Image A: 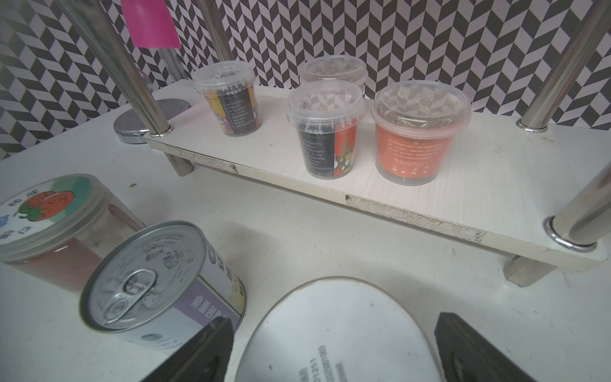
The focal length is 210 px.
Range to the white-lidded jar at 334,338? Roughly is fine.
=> 9 cm.
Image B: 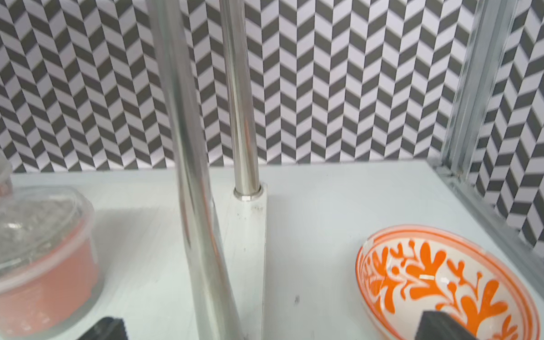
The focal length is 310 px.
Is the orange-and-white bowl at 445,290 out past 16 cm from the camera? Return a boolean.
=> True
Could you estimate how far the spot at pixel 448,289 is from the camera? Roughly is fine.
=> 27 cm.
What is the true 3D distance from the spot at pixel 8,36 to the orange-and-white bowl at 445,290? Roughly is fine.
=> 59 cm.
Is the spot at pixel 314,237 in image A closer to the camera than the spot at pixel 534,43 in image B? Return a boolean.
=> True
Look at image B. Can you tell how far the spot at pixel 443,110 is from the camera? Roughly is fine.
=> 47 cm.
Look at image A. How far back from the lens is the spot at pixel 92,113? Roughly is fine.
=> 53 cm.
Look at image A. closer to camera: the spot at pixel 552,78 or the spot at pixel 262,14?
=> The spot at pixel 552,78.
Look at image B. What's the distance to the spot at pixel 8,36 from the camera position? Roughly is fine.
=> 39 cm.
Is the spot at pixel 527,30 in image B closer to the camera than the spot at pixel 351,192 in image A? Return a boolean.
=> False
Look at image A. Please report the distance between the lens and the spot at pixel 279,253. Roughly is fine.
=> 23 cm.
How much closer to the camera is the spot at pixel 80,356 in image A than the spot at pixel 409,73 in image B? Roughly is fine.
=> 27 cm.
